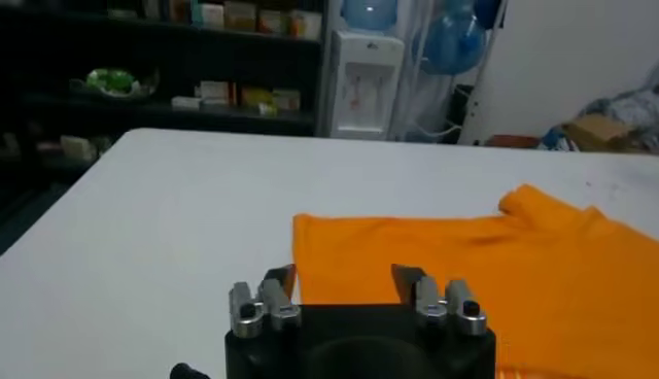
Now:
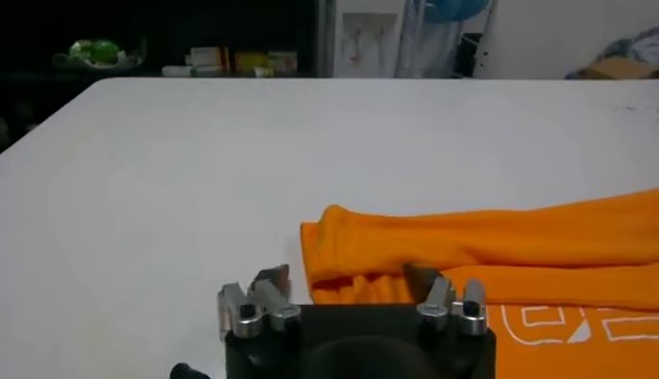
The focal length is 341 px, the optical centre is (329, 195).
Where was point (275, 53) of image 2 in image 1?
[279, 91]
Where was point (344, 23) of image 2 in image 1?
[346, 71]
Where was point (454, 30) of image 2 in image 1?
[448, 81]
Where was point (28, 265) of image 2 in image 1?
[82, 310]
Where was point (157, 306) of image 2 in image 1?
[186, 352]
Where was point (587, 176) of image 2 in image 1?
hidden
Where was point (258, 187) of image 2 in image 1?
[267, 248]
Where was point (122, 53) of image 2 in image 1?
[136, 83]
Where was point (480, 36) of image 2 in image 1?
[471, 88]
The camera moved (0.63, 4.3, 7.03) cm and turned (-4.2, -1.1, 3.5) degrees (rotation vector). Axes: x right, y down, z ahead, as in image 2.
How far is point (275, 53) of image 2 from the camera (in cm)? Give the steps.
Match in image 1: (279, 91)
Lens distortion: small
Corrected for the turn = (279, 91) rotated by (4.2, 1.1, -3.5) degrees = (277, 67)
Disparity in y = 67 − 53 = 14 px
Pixels from centre = 67 − 195 = -128 px
Depth = (focal length × move down − pixels from centre × move ahead) ÷ disparity = (341 × 4.3 − (-128) × 7.03) ÷ 14 = (1466.3 − (-899.84)) ÷ 14 = 2366.14 ÷ 14 = 169.0 cm
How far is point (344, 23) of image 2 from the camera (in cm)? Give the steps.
Match in image 1: (346, 71)
Lens distortion: small
Corrected for the turn = (346, 71) rotated by (4.2, 1.1, -3.5) degrees = (345, 41)
Disparity in y = 41 − 23 = 18 px
Pixels from centre = 41 − 195 = -154 px
Depth = (focal length × move down − pixels from centre × move ahead) ÷ disparity = (341 × 4.3 − (-154) × 7.03) ÷ 18 = (1466.3 − (-1082.62)) ÷ 18 = 2548.92 ÷ 18 = 141.6 cm
